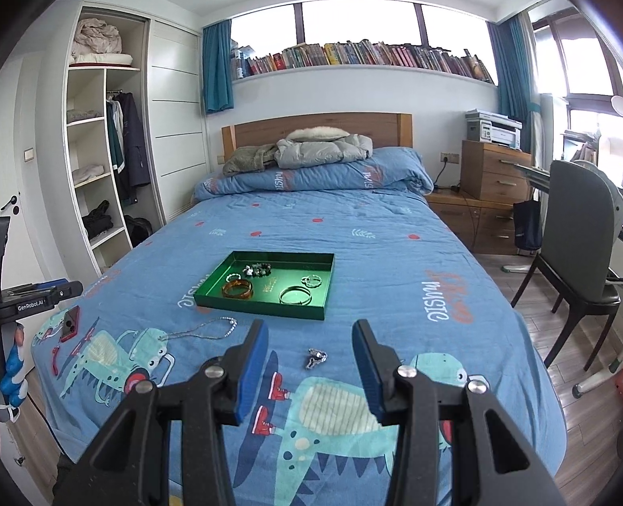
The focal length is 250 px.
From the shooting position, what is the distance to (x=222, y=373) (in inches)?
2.85

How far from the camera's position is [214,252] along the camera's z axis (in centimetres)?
77.3

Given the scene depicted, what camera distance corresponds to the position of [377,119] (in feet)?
5.316

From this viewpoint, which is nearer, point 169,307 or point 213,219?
point 169,307

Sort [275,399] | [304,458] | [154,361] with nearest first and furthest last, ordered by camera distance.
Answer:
1. [304,458]
2. [275,399]
3. [154,361]

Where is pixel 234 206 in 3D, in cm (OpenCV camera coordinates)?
(-42.9, -26.1, 129.5)

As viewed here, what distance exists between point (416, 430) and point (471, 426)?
19mm

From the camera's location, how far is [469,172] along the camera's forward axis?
1536 millimetres

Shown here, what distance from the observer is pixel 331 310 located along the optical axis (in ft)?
1.600

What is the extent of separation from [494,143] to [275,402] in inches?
76.89

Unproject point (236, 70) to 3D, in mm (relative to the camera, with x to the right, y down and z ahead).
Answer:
(-650, -1596, 1610)

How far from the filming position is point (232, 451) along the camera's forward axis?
0.768 ft

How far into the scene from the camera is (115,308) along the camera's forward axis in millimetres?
519

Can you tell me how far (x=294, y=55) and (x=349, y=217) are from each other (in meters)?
1.611

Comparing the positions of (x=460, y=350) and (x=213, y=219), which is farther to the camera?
(x=213, y=219)

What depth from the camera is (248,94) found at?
1.717 metres

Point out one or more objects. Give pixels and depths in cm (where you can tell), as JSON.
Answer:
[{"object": "red phone", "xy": [70, 323]}, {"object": "green tray", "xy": [219, 301], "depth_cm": 49.5}, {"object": "silver chain necklace", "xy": [205, 330]}, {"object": "wooden dresser", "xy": [493, 172], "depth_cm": 130.1}, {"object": "amber bangle", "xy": [236, 289]}, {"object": "grey chair", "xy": [581, 248]}]

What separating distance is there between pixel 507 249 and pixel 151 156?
109.38 inches
